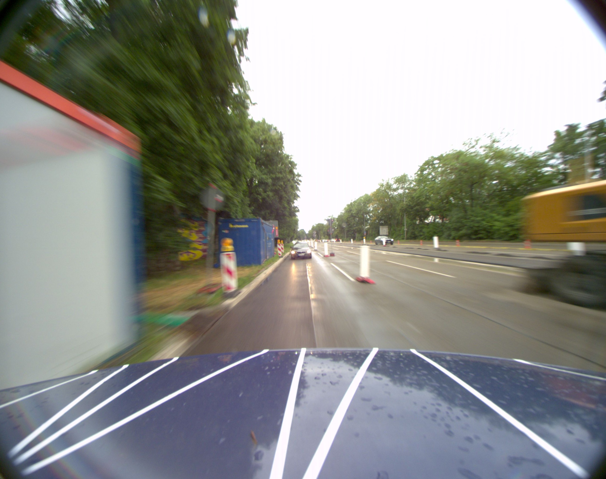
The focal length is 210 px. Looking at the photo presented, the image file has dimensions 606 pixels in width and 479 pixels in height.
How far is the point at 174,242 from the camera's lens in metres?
7.46

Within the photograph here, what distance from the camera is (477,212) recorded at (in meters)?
30.0

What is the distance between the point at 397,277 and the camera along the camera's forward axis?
862 centimetres

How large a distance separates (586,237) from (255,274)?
9928mm

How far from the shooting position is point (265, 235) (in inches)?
547

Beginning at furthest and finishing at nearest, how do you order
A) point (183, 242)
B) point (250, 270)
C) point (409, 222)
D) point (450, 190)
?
point (409, 222) > point (450, 190) > point (250, 270) > point (183, 242)

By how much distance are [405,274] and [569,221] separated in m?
5.29

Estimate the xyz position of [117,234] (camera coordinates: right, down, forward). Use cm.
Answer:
(-221, -9, 251)

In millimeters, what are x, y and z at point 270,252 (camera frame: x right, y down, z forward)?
(-2463, 810, 15543)

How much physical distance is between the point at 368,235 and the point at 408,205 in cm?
3497

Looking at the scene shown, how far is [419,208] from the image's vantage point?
42174 mm

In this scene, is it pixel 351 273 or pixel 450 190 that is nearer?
pixel 351 273

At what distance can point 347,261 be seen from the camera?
51.4ft

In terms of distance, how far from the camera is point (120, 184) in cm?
260

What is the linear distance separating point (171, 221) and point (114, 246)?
6.27 meters

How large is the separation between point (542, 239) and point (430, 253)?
14677 millimetres

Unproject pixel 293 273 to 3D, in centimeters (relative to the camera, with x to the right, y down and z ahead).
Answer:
(-55, 161, 1078)

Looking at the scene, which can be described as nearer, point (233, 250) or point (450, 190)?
point (233, 250)

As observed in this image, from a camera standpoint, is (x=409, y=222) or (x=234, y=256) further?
(x=409, y=222)

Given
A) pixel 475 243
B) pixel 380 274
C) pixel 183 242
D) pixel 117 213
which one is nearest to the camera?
pixel 117 213

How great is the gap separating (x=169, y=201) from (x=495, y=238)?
35357mm

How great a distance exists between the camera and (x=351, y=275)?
954 centimetres

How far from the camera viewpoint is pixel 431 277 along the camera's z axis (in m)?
8.28
